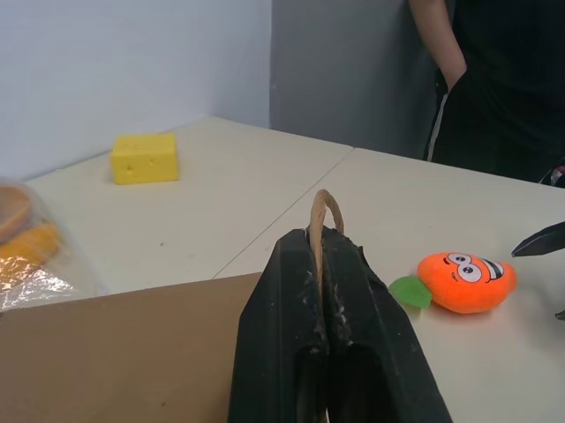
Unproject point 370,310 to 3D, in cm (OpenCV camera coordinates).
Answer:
(1.6, 1.8, 6.2)

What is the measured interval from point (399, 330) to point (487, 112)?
0.98 meters

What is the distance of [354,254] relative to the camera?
0.247ft

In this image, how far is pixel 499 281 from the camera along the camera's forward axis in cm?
31.0

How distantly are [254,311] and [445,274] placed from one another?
304 mm

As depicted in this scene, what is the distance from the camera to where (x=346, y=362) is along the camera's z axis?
5.8 centimetres

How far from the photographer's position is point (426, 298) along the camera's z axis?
32.6cm

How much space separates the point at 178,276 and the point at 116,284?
0.06 metres

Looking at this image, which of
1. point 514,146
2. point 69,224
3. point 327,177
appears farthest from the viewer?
point 514,146

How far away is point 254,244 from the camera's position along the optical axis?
417 millimetres

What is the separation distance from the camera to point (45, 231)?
351mm

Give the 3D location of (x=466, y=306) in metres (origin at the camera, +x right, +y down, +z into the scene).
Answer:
(0.168, 0.086, 0.313)

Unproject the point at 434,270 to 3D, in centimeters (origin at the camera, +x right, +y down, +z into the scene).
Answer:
(14.6, 5.5, 32.9)

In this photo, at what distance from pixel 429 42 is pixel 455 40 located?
0.191ft

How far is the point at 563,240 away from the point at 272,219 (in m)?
0.31

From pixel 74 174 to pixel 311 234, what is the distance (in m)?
0.57

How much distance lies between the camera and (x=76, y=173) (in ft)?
1.78

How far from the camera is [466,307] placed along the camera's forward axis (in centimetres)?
31.4

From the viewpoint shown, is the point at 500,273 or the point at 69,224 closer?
the point at 500,273

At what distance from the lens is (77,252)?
1.225 ft

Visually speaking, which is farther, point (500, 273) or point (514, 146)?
point (514, 146)

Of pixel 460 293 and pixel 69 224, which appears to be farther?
pixel 69 224

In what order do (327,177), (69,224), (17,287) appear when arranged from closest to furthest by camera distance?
(17,287), (69,224), (327,177)
